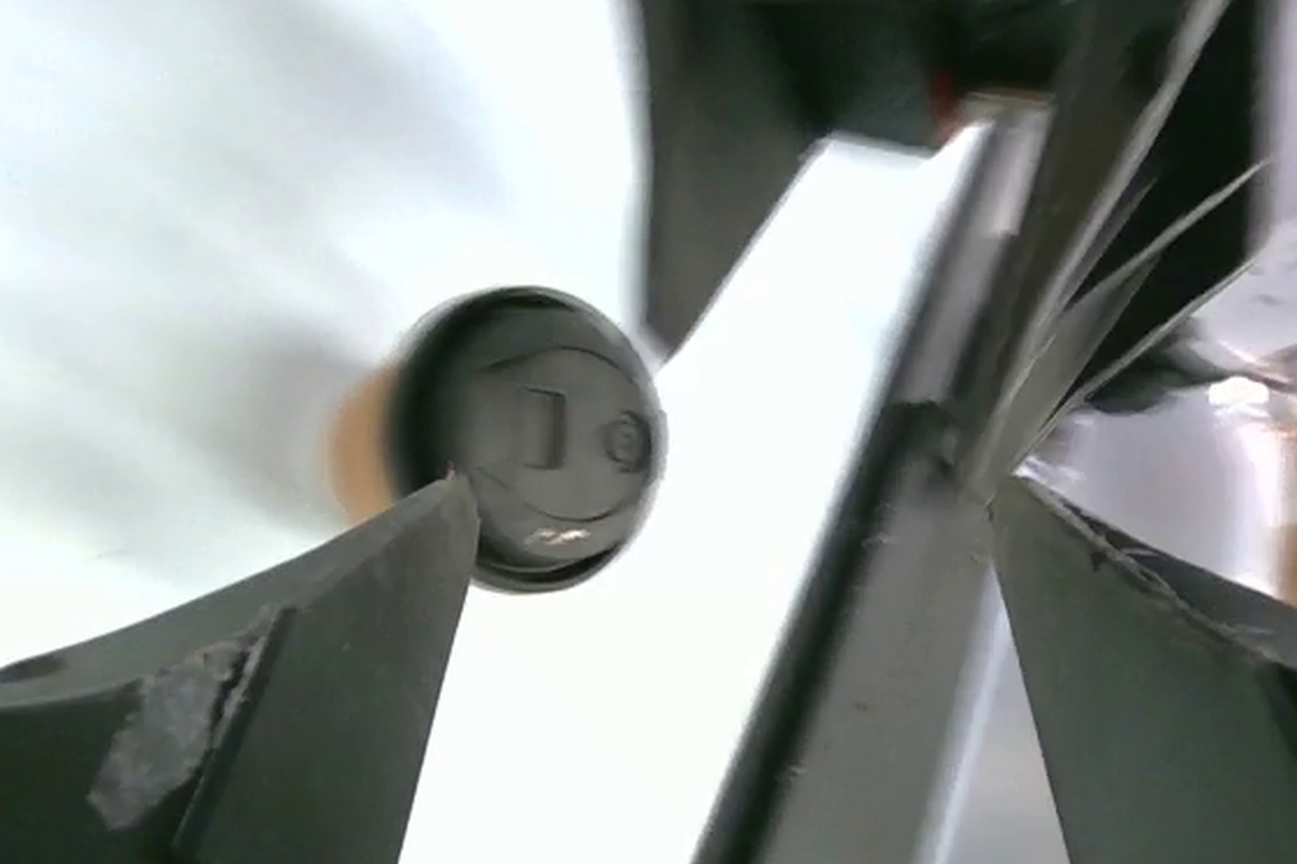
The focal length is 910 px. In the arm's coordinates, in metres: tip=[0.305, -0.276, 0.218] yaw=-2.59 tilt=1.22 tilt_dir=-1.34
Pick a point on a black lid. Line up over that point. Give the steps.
Black lid: pixel (524, 392)
Going straight down, the gripper lands at: (332, 552)
Error right in the picture ≈ 0.015 m
Error up in the picture ≈ 0.039 m
Picture right, in the arm's axes = (cos(yaw), sin(yaw)) = (cos(-2.59), sin(-2.59)) = (-0.852, -0.524)
Picture up, in the arm's axes = (-sin(yaw), cos(yaw)) = (0.524, -0.852)
Move = error right × picture right + error up × picture up = 0.015 × (-0.852, -0.524) + 0.039 × (0.524, -0.852) = (0.008, -0.041) m
Goal = tip + move = (0.305, -0.276) + (0.008, -0.041) = (0.313, -0.317) m
Distance to move = √(0.008² + (-0.041)²) = 0.042 m
Lined up before moving (within 0.02 m)? 0.042 ≥ 0.02, so no
